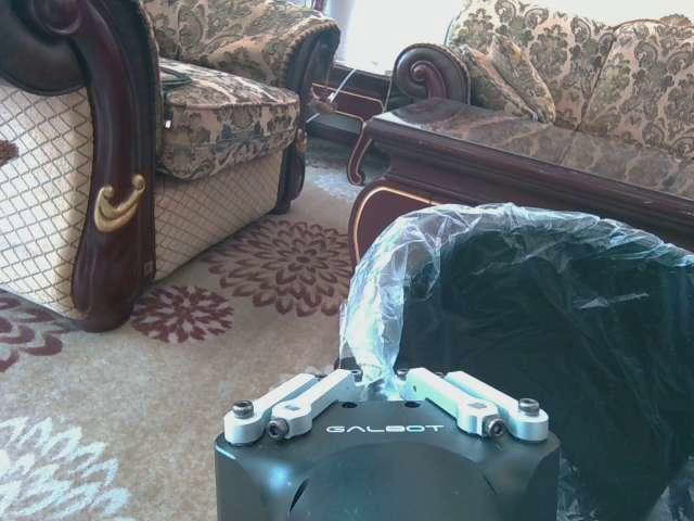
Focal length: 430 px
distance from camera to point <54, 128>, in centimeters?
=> Depth: 65 centimeters.
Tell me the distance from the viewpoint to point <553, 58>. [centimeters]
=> 202 centimeters, roughly.
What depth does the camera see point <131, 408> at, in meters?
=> That's 0.70 meters.
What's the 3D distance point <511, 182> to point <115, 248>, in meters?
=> roughly 0.67 meters
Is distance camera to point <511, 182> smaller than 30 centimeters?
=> No.
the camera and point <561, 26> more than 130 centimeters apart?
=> Yes.
